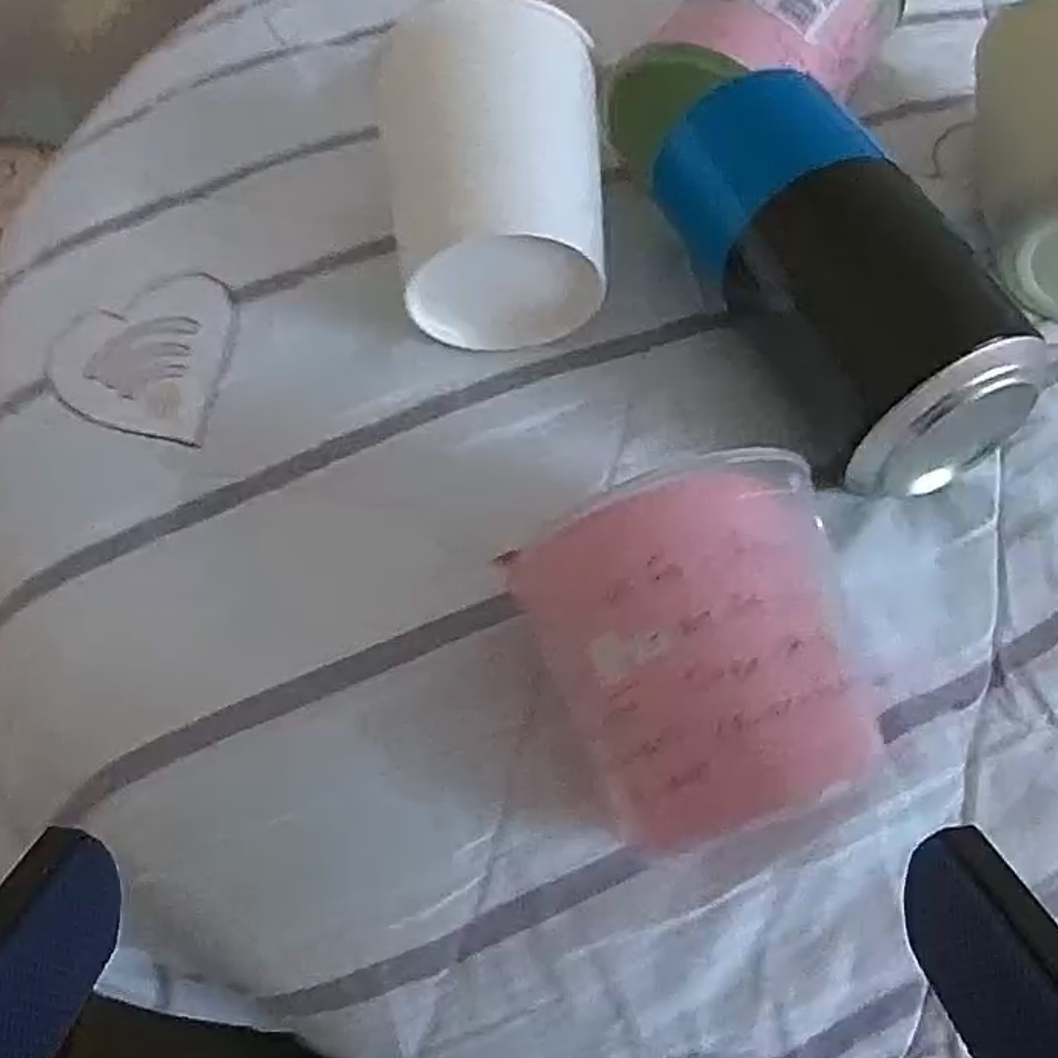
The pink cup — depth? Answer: It's roughly 17.1 cm from the lens.
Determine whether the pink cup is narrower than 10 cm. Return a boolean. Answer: True
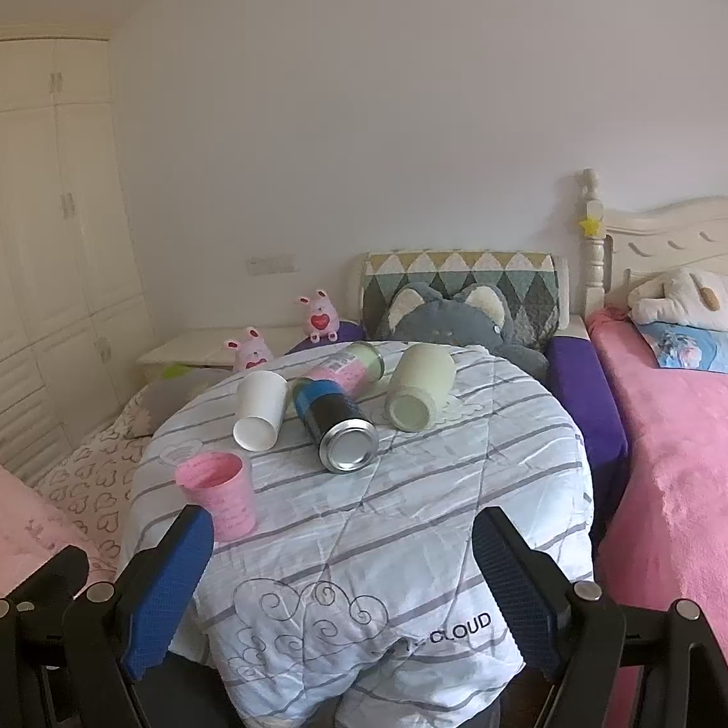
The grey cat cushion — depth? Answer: It's roughly 111.6 cm from the lens.
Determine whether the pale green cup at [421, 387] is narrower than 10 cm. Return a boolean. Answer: True
